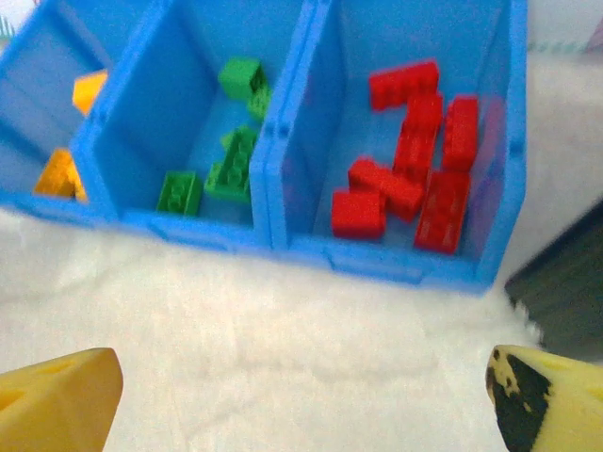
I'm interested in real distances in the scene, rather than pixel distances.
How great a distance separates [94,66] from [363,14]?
0.327 m

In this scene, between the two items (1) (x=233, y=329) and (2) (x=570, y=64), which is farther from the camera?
(2) (x=570, y=64)

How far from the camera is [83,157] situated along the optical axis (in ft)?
0.926

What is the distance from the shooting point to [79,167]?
28.8 centimetres

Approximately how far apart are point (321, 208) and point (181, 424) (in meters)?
0.213

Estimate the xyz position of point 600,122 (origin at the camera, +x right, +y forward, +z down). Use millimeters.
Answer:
(270, 327, -93)

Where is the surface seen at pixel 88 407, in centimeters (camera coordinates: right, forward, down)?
(-4.6, 8.1, 4.0)

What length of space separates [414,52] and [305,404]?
0.321 metres

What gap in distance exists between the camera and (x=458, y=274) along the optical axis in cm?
24.3

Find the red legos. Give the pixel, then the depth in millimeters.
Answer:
(415, 160), 318 millimeters

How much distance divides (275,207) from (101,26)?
1.077 feet

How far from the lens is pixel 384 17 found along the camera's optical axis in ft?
1.050

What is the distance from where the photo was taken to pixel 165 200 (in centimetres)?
35.6

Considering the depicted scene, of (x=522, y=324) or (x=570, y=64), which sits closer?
(x=522, y=324)

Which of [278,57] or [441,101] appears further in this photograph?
[278,57]

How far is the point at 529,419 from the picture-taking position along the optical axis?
0.078 metres

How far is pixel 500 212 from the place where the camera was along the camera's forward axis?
0.209m

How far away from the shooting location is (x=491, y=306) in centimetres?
28.2
